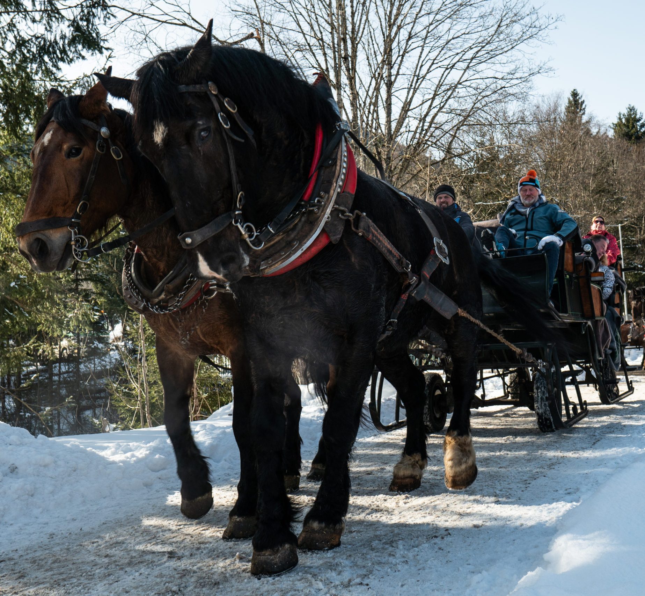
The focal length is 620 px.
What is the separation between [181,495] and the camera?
363 centimetres

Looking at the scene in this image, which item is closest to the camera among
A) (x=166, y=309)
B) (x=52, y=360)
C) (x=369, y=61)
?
(x=166, y=309)

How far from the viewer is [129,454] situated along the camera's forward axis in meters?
4.89

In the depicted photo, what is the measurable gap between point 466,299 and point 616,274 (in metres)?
4.34

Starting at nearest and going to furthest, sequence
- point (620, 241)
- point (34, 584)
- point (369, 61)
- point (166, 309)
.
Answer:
point (34, 584) → point (166, 309) → point (369, 61) → point (620, 241)

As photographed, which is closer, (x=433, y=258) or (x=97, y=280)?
(x=433, y=258)

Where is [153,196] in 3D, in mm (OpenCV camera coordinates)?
(-915, -548, 3340)

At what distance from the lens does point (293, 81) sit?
2861 mm

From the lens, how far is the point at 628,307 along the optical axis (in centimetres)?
3222

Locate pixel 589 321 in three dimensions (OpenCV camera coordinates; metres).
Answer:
(2.73, 0.25, 6.33)

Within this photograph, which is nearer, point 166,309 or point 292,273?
point 292,273

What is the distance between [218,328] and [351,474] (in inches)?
65.2

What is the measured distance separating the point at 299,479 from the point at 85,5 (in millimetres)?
8455

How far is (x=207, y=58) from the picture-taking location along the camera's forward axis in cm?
249

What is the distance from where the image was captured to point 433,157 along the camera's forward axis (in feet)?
47.0

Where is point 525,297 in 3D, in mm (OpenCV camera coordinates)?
(1692, -4, 5145)

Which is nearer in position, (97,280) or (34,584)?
(34,584)

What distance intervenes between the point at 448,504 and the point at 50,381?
59.3 ft

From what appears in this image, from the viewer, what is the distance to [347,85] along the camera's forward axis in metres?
12.7

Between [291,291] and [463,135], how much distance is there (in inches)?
475

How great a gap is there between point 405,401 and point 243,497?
5.16 ft

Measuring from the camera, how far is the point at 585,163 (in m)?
28.0

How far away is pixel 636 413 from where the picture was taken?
6.33m
